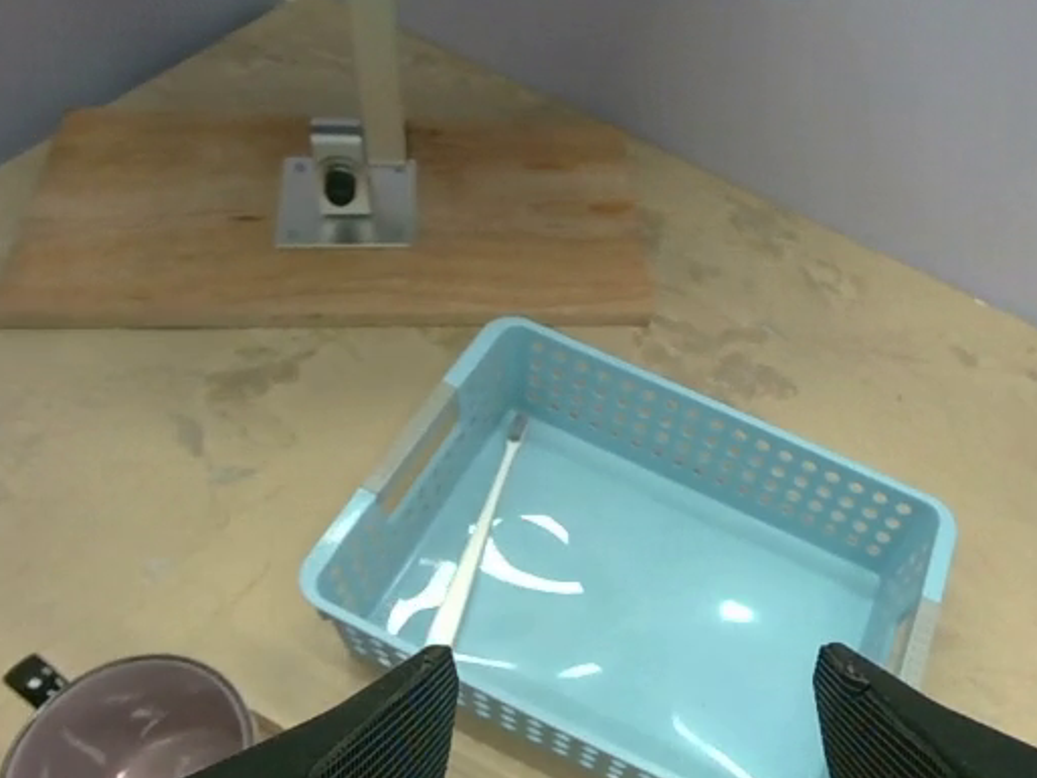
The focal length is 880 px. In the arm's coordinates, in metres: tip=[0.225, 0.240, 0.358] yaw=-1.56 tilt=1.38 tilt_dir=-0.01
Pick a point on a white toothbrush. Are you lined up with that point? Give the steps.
White toothbrush: at (447, 621)
Spot straight below the gripper: below the picture
Offset right in the picture: about -0.068 m
Offset up in the picture: about 0.159 m
Picture right, in the arm's axes = (cos(yaw), sin(yaw)) = (cos(-1.56), sin(-1.56)) = (0.011, -1.000)
Picture up, in the arm's axes = (-sin(yaw), cos(yaw)) = (1.000, 0.011)
Move = offset right * picture right + offset up * picture up = -0.068 * (0.011, -1.000) + 0.159 * (1.000, 0.011) = (0.158, 0.070) m
Goal = tip + move = (0.225, 0.240) + (0.158, 0.070) = (0.383, 0.310) m
Distance to move = sqrt(0.158^2 + 0.070^2) = 0.173 m
Lined up (within 0.02 m)? 0.173 >= 0.02, so no
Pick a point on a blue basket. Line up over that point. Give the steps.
Blue basket: at (702, 550)
Spot straight below the gripper: below the picture
Offset right in the picture: about 0.081 m
Offset up in the picture: about 0.216 m
Picture right, in the arm's axes = (cos(yaw), sin(yaw)) = (cos(-1.56), sin(-1.56)) = (0.011, -1.000)
Picture up, in the arm's axes = (-sin(yaw), cos(yaw)) = (1.000, 0.011)
Move = offset right * picture right + offset up * picture up = 0.081 * (0.011, -1.000) + 0.216 * (1.000, 0.011) = (0.217, -0.079) m
Goal = tip + move = (0.225, 0.240) + (0.217, -0.079) = (0.442, 0.161) m
Distance to move = sqrt(0.217^2 + (-0.079)^2) = 0.231 m
Lined up before moving (within 0.02 m)? 0.231 >= 0.02, so no
